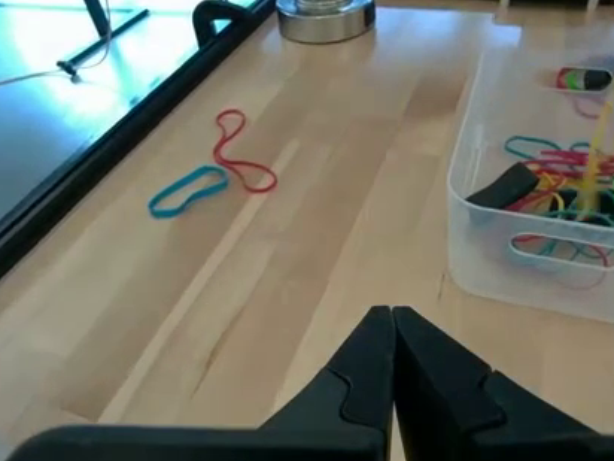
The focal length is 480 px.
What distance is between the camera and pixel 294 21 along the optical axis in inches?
23.72

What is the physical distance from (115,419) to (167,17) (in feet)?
9.824

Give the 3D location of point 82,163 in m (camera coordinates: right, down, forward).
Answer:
(-0.201, -0.060, 0.445)

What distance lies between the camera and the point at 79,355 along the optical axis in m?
0.313

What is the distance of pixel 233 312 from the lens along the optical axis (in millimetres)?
323

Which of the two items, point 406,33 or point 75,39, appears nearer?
point 406,33

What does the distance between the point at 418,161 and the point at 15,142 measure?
2101 millimetres

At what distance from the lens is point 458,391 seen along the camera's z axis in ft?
0.213

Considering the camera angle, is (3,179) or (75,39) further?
(75,39)

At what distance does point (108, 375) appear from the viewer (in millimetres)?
299

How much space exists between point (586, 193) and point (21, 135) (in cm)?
226.9

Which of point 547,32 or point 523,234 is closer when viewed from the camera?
point 523,234

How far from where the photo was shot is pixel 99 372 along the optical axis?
0.302 meters

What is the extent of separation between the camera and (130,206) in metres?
0.416

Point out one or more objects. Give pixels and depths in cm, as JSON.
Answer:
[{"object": "bin", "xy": [491, 246], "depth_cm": 27.1}]

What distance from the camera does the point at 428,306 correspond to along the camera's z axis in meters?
0.307

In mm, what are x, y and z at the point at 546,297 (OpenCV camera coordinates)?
(146, 41, 286)

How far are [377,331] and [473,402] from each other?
0.028 m
